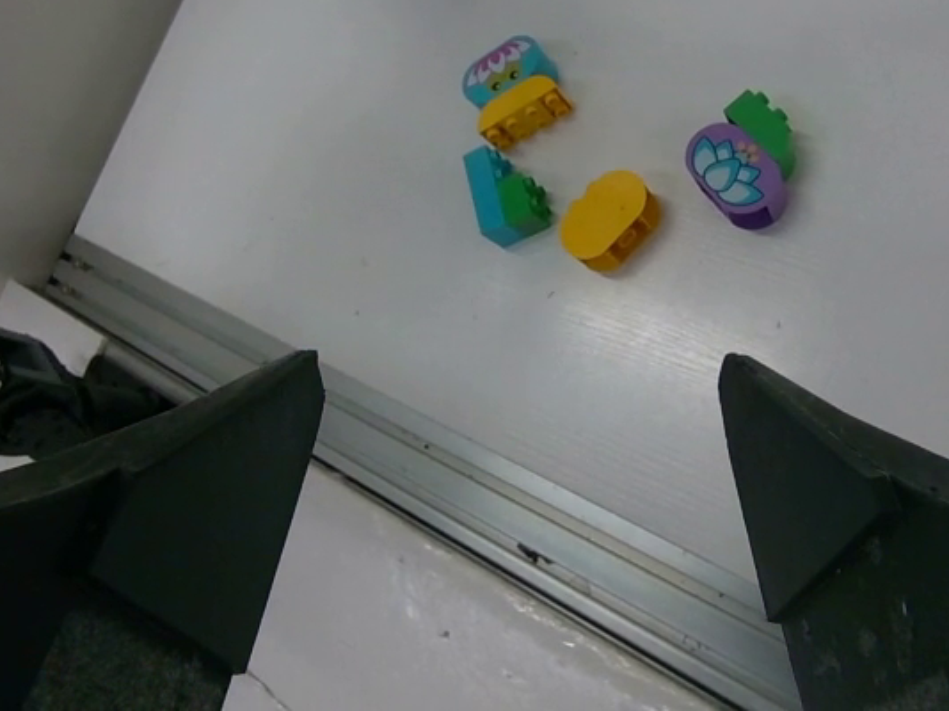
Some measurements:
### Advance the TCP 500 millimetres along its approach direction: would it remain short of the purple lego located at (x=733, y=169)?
no

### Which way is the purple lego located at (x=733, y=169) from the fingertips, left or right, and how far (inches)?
right 4.4 inches

